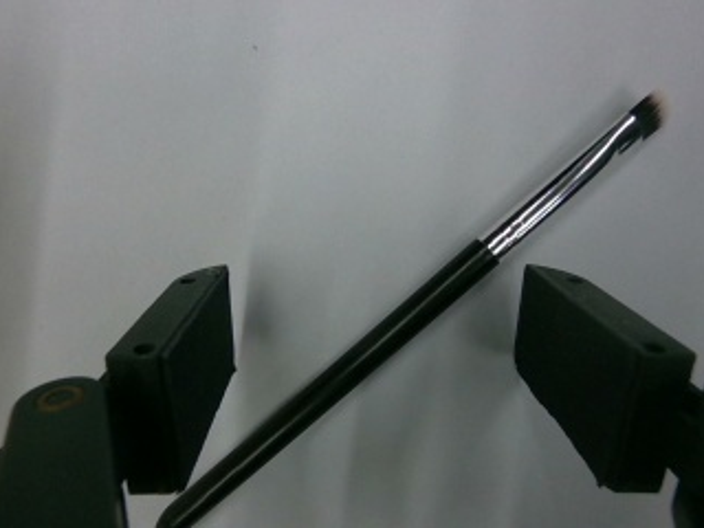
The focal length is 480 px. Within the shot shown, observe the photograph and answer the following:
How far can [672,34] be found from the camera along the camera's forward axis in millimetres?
106

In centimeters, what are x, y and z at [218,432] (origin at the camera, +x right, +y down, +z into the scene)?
(-3.3, 4.1, 11.6)

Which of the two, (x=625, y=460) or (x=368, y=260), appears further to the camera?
(x=368, y=260)

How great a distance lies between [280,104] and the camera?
0.369ft

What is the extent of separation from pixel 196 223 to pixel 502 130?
75 millimetres

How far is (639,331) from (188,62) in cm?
10.9

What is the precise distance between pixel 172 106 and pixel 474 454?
110 mm

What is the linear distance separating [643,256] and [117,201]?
0.124 metres

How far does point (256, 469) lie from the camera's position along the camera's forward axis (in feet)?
0.379

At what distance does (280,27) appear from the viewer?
112 millimetres

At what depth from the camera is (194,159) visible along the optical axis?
0.114 m

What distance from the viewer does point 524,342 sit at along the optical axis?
9.0 centimetres

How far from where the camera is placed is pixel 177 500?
0.388 ft

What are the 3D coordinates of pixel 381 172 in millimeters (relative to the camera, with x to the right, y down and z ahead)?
(7, -21, 112)

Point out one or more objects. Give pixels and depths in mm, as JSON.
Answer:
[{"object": "thin black makeup brush", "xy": [390, 331], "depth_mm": 112}]

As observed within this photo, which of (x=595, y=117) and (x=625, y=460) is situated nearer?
(x=625, y=460)

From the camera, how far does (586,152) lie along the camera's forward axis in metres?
0.108
